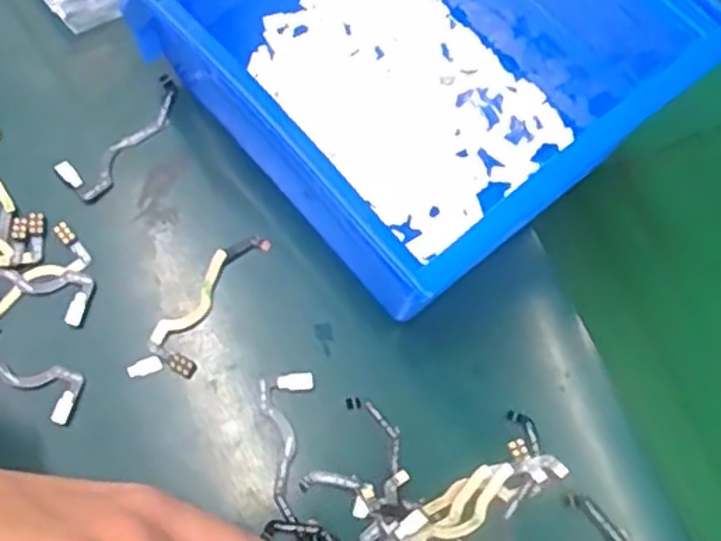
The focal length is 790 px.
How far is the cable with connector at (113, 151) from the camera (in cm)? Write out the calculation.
Edges: (63, 182), (177, 86)
Actual size ≈ 5.3 cm
Apparent size = sqrt((177 - 63)^2 + (182 - 86)^2) = 149 px
Depth = focal length * actual size / apparent size = 790 * 5.3 / 149 = 28.1 cm
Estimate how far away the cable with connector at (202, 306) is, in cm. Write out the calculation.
Edges: (129, 376), (270, 242)
Actual size ≈ 6.5 cm
Apparent size = sqrt((270 - 129)^2 + (376 - 242)^2) = 195 px
Depth = focal length * actual size / apparent size = 790 * 6.5 / 195 = 26.3 cm
